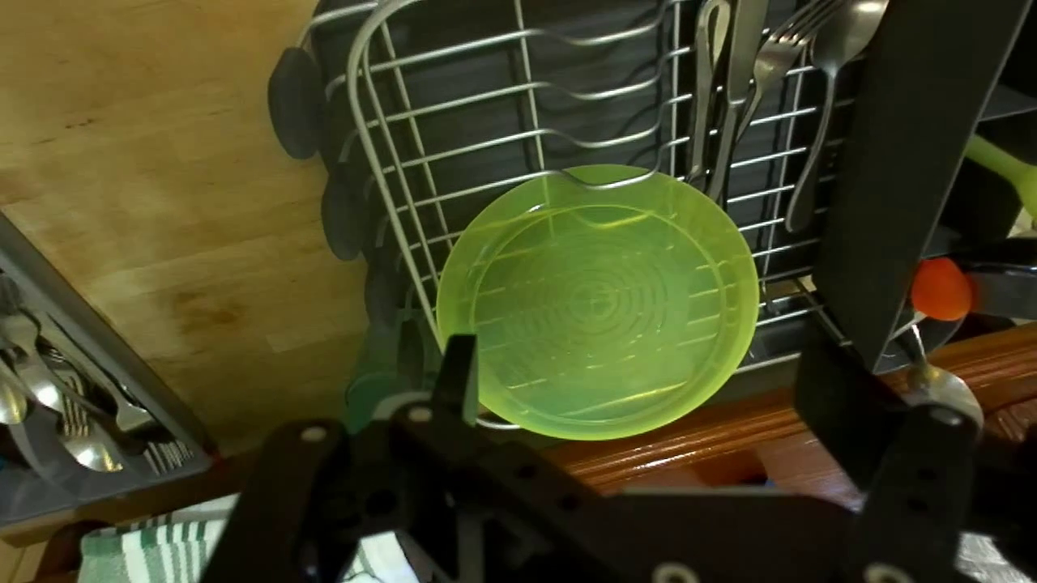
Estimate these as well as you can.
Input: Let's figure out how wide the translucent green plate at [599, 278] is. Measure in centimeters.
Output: 18.6 cm.
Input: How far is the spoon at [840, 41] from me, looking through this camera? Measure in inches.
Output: 14.1 in.
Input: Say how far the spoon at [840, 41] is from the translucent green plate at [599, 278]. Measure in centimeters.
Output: 20.2 cm.
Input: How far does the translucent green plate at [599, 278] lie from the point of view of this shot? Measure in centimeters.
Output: 37.1 cm.
